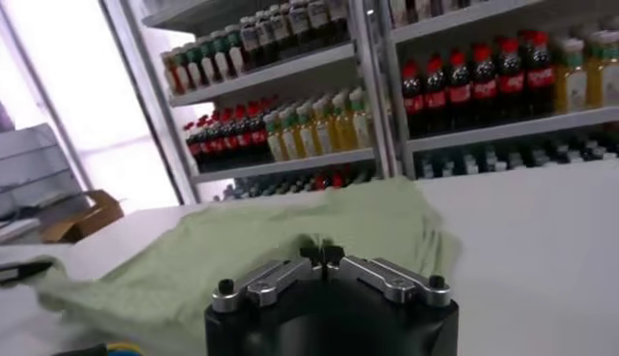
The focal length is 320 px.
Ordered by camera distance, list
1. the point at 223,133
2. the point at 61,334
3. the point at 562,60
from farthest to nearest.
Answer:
the point at 223,133 > the point at 562,60 > the point at 61,334

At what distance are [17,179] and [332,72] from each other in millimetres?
2838

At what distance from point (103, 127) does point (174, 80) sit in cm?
158.3

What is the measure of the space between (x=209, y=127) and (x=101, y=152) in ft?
6.039

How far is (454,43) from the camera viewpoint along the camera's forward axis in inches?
47.59

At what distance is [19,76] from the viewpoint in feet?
8.673

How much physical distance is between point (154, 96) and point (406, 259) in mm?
2319

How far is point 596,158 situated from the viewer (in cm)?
93.5

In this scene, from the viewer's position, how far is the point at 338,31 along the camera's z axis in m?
1.096

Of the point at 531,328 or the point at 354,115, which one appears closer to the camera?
the point at 531,328

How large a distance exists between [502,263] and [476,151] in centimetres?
96.4

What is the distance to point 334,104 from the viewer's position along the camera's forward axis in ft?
3.846

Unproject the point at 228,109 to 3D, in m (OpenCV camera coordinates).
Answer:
(-0.396, -0.337, 1.500)

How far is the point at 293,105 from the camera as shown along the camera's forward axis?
1.305 metres

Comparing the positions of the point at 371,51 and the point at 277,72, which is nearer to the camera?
the point at 371,51

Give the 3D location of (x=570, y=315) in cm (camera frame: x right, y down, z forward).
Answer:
(21.6, 11.2, 26.7)

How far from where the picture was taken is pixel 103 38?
7.318 feet

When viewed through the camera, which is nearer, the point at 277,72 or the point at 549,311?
the point at 549,311

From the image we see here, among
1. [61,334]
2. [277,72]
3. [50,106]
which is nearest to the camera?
[61,334]

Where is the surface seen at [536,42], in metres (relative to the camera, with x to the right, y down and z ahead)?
(0.627, -0.393, 0.894)

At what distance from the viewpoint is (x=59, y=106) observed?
263.3 centimetres

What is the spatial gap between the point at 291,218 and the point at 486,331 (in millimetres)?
358

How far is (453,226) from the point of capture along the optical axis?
43.0 cm
